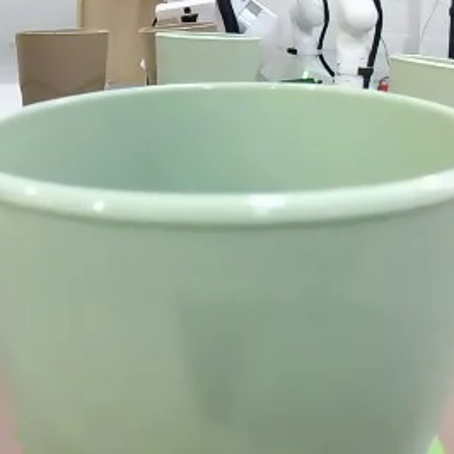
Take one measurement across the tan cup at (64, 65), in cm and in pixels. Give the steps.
Physical span ~ 8.0 cm
Opposite edges: (19, 68), (106, 64)
Span in pixels = sqrt((106 - 19)**2 + (68 - 64)**2) = 87 px
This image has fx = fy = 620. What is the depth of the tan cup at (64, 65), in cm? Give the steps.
Depth = focal length * physical span / span in pixels = 620 * 8.0 / 87 = 57.0 cm
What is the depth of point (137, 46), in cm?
212.9
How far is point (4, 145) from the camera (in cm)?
9.4
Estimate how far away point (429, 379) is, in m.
0.073
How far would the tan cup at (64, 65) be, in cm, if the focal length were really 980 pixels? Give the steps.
Depth = focal length * physical span / span in pixels = 980 * 8.0 / 87 = 90.1 cm
